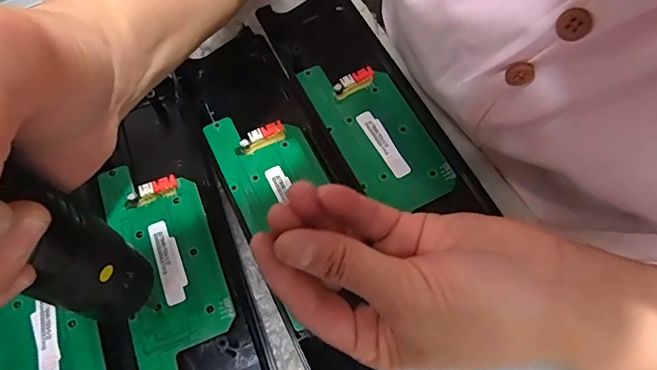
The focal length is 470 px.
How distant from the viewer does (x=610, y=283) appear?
0.590ft

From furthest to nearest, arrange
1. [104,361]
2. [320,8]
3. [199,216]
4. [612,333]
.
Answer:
1. [320,8]
2. [199,216]
3. [104,361]
4. [612,333]

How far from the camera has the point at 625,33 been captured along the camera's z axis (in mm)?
166

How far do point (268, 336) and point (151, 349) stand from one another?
0.06 m

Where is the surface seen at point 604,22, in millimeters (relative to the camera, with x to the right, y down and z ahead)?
(96, -56, 165)

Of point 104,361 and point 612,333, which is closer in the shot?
point 612,333

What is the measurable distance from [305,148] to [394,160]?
0.06 m

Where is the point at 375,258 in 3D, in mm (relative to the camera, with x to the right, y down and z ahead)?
(18, 28, 178)

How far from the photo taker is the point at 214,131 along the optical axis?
296mm

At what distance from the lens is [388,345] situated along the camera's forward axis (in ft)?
0.63

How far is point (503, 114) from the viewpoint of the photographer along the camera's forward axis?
0.21m

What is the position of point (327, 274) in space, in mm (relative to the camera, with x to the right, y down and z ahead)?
(0, 34, 181)

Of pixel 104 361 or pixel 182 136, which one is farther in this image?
pixel 182 136

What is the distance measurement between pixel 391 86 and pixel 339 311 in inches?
6.47

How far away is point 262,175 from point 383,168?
0.239ft

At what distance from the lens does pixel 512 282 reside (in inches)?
6.88

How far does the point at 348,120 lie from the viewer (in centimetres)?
29.6

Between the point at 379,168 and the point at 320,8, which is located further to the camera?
the point at 320,8

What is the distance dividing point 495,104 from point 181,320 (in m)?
0.19

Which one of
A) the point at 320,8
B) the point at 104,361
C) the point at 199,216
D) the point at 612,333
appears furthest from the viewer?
the point at 320,8

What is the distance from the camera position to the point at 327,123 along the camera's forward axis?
0.971 feet

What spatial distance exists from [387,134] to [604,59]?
0.14m

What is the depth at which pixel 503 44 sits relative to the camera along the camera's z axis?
18.6cm
